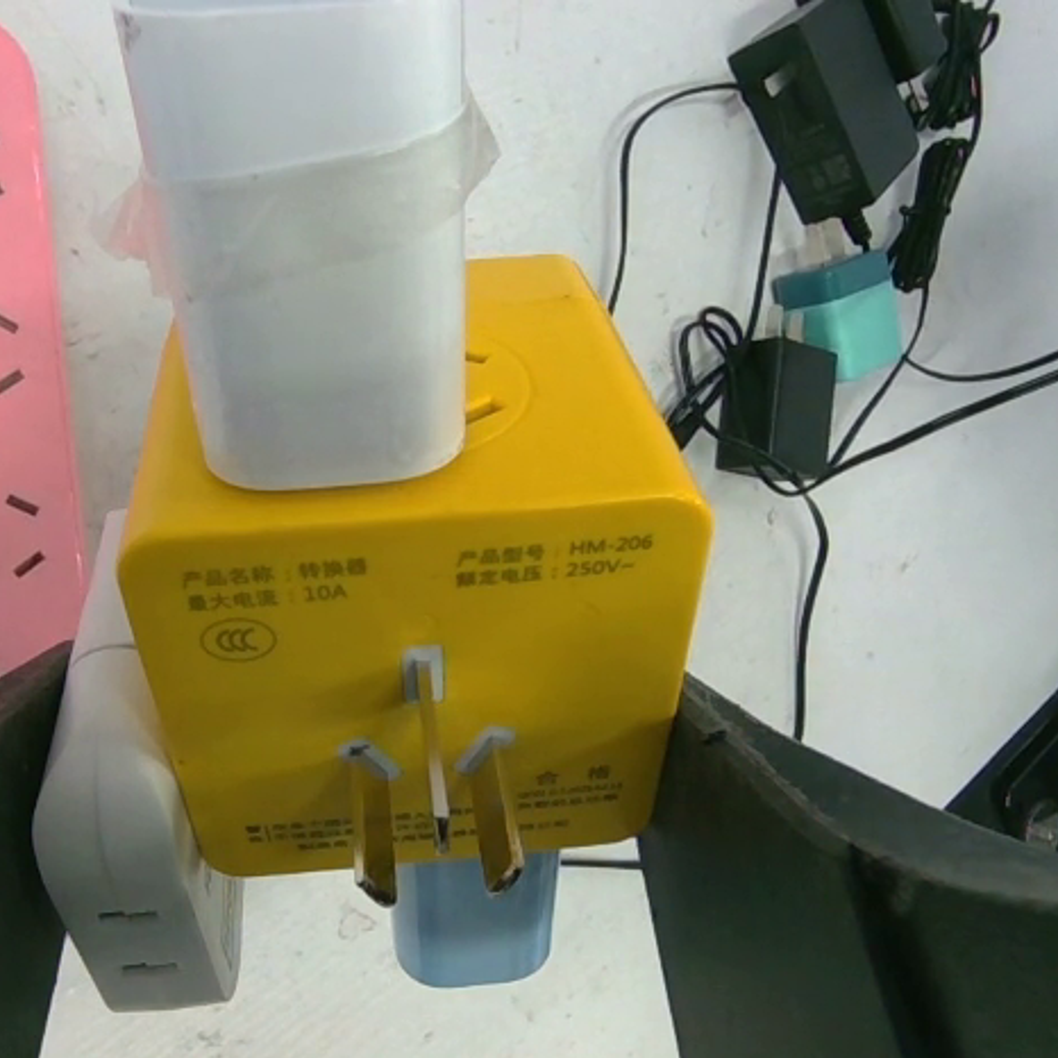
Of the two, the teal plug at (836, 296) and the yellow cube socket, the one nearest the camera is the yellow cube socket.
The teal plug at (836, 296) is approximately 1.7 inches in width.
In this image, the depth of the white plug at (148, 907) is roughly 4.4 inches.
